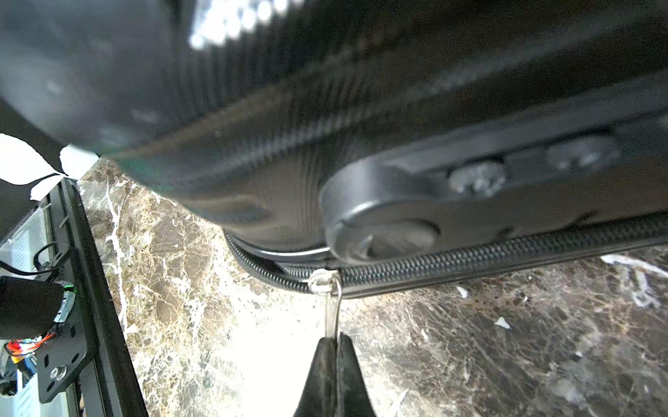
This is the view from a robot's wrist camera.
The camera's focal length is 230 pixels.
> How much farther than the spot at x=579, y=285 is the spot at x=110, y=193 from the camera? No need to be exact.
23 cm
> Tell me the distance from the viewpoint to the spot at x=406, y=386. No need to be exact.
16 cm
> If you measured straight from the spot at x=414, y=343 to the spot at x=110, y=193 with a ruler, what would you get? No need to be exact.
49 cm
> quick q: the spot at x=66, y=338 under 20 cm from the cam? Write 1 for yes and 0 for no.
0
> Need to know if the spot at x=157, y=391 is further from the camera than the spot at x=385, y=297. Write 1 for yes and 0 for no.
1
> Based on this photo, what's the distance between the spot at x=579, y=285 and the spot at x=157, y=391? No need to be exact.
35 cm
